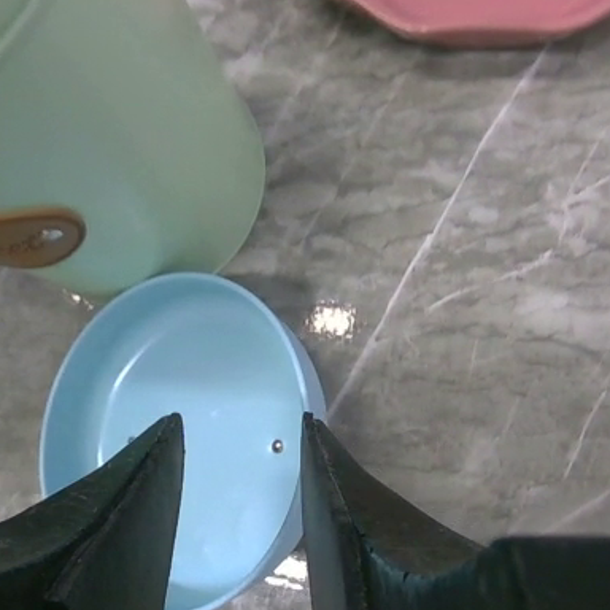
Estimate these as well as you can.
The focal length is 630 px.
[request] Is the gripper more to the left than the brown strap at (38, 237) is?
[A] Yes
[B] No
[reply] [B]
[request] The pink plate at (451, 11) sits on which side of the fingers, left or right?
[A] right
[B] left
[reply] [A]
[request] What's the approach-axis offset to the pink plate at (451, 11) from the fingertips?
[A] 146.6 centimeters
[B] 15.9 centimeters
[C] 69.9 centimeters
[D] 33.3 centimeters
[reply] [B]
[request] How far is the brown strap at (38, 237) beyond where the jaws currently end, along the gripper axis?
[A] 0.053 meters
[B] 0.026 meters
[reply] [A]
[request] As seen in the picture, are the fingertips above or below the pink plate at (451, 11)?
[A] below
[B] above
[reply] [A]
